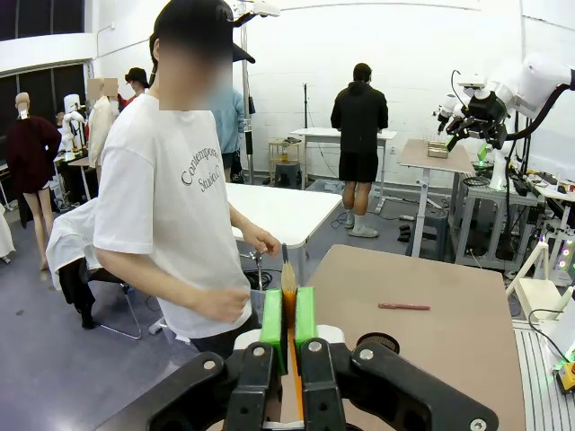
I need the actual distance from the yellow-orange pencil at (289,302) to the spot at pixel (296,114), not the on-screen one. In metres, please.
Answer:
~4.60 m.
Compare the depth of the yellow-orange pencil at (289,302) and the spot at pixel (40,141); which is closer to the camera?
Answer:
The yellow-orange pencil at (289,302).
Depth to the spot at pixel (500,78), please. In metres, please.
Answer:
~0.62 m.
Checking: how far is the spot at pixel (296,114) from my camera right now? In metres, please.
Answer:
~4.46 m.
Work out how far the spot at pixel (331,101) is from the spot at pixel (40,141). In metres, please.
Answer:
~3.52 m.
